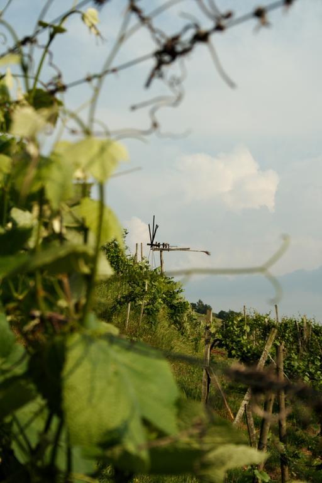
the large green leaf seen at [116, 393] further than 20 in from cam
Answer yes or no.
yes

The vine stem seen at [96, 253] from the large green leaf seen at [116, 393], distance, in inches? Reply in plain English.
distance from the vine stem seen at [96, 253] to the large green leaf seen at [116, 393] is roughly 6.1 in

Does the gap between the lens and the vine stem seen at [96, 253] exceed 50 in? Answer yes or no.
no

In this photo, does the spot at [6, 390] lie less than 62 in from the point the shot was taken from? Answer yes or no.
yes

